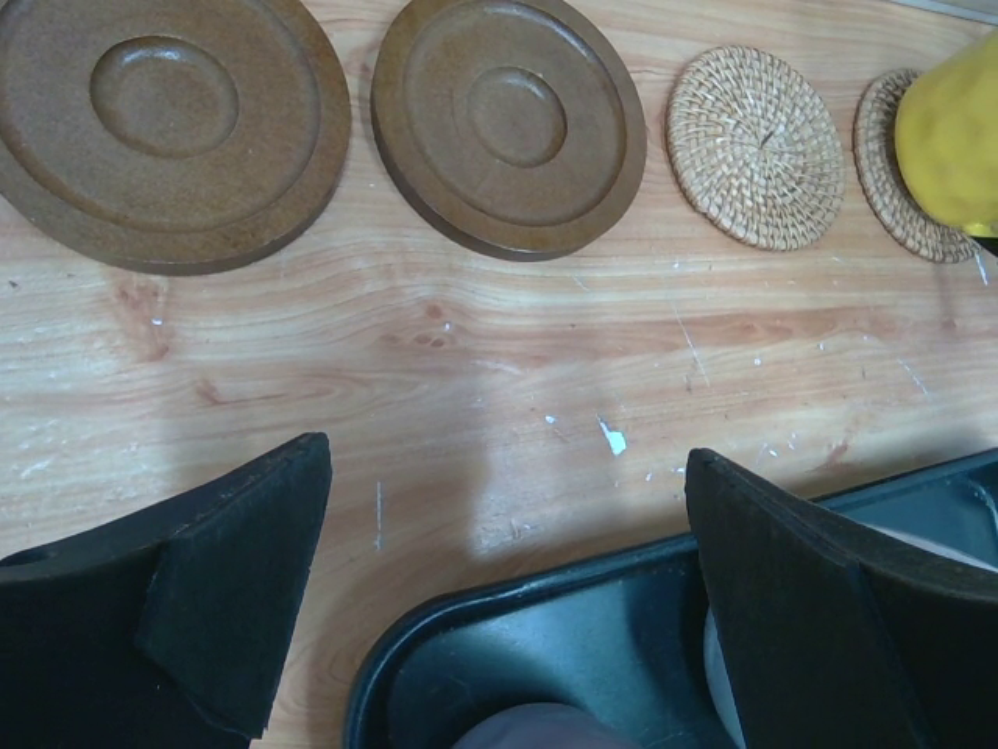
TCP to the woven coaster at (753, 141) along tool axis: 7.1 in
gripper lateral delta to the woven coaster at (753, 141): Right: 4.2 in
side offset from the fingertips to the black tray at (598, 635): Right: 1.3 in
